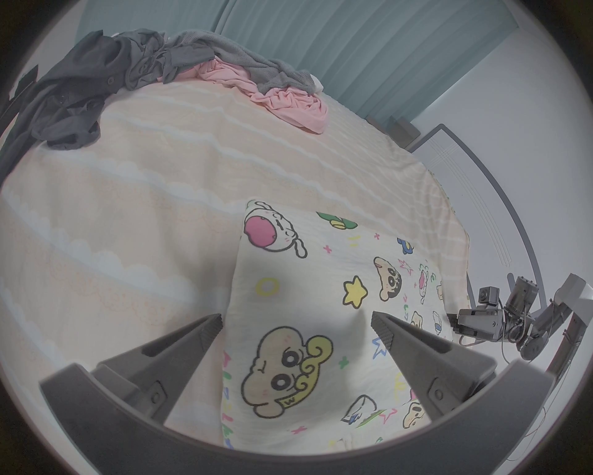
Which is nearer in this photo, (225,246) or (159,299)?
(159,299)

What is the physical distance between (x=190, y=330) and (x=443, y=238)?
2.315 feet

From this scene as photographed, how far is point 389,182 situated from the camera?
42.6cm

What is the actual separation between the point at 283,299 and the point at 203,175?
13.2cm

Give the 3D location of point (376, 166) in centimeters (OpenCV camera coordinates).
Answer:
(23.9, -20.9, 42.2)

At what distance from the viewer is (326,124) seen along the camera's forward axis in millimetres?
306

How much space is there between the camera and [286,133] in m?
0.246

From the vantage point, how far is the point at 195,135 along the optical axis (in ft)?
0.486

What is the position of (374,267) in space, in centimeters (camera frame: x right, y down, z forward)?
(6.9, 2.6, 13.2)

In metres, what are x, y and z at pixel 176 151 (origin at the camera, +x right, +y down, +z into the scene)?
(-0.122, -0.088, 0.128)

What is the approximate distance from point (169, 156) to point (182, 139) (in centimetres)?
3.1

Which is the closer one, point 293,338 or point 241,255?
point 293,338

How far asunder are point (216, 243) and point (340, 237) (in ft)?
0.333

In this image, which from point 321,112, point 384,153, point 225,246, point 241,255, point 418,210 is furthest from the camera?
point 384,153

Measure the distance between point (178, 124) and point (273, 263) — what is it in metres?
0.207

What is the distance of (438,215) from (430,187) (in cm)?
18.2

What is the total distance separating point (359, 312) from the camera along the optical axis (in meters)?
0.099

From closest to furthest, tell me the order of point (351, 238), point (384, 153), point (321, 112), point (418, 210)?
1. point (351, 238)
2. point (321, 112)
3. point (418, 210)
4. point (384, 153)

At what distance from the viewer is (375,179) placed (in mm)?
359

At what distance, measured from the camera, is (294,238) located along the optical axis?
11.1 centimetres

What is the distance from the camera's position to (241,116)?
8.25 inches

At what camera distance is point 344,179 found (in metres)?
0.267

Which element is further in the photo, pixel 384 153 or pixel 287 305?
pixel 384 153
